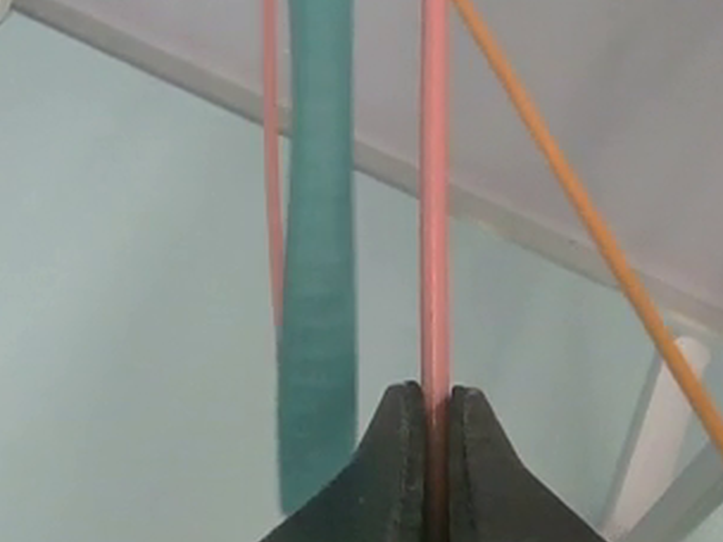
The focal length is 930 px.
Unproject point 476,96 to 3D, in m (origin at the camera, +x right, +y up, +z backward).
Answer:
(0.081, 0.121, -0.647)

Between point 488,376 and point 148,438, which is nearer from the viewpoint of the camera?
point 148,438

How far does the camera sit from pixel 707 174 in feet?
1.964

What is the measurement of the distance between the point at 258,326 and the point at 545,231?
234 millimetres

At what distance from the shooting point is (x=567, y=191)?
0.658 meters

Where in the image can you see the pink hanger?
[438, 74]

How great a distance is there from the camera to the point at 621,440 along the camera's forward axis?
624mm

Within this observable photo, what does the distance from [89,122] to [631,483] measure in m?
0.469

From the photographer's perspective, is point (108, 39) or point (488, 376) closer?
point (488, 376)

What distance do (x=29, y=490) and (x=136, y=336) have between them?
117 millimetres

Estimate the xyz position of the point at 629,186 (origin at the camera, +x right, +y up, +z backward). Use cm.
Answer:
(18.8, 5.9, -64.0)

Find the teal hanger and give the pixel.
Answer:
[319,193]

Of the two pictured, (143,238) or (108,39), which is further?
(108,39)

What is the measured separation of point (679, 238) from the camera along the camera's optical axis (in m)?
0.655

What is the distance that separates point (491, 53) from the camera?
599mm

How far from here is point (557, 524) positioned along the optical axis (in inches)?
3.41

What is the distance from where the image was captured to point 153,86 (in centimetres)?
74.2

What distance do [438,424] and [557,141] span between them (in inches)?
21.35

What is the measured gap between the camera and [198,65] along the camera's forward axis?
2.496 ft
